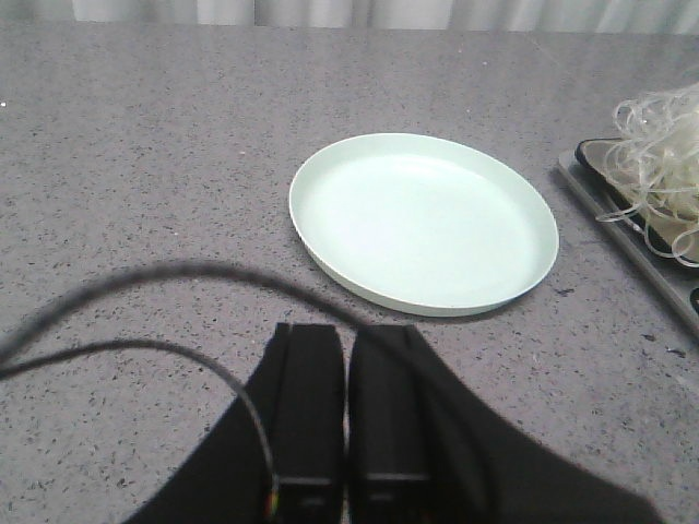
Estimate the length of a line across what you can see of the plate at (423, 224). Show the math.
True size: about 17.8 cm
Opposite edges: (289, 192), (554, 258)
Size in the image = sqrt((554 - 289)^2 + (258 - 192)^2) = 273 px
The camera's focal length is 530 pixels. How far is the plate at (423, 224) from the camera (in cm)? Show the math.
Depth = focal length * true size / size in the image = 530 * 17.8 / 273 = 34.6 cm
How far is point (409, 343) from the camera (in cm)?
10.3
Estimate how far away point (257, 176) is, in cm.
40.7
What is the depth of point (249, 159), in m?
0.421
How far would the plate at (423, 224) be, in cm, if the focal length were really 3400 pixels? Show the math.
Depth = focal length * true size / size in the image = 3400 * 17.8 / 273 = 221.7 cm
